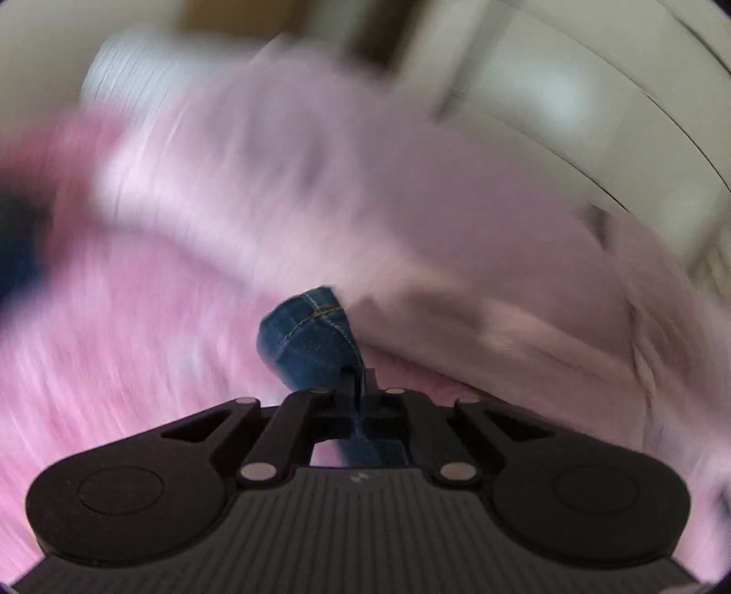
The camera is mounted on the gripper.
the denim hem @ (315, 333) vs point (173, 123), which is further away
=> Depth comparison of the denim hem @ (315, 333) and point (173, 123): the farther is point (173, 123).
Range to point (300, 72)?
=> The depth of point (300, 72) is 0.339 meters.
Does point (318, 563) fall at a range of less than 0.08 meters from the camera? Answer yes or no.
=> Yes
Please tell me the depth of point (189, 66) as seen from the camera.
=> As far as I can tell, point (189, 66) is 0.375 meters from the camera.
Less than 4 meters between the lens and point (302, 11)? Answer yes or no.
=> Yes
